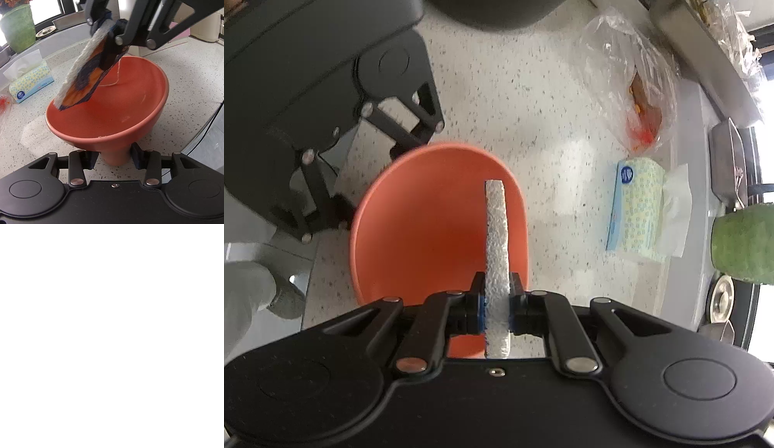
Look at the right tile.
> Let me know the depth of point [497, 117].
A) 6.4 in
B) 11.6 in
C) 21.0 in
B
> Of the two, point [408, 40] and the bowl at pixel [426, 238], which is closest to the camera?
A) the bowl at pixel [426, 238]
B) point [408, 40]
B
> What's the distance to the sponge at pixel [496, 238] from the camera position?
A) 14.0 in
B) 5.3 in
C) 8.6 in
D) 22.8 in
B
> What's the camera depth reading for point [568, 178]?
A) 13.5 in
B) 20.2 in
A
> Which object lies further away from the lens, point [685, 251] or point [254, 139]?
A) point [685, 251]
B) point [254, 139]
A
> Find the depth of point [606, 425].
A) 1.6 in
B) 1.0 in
A
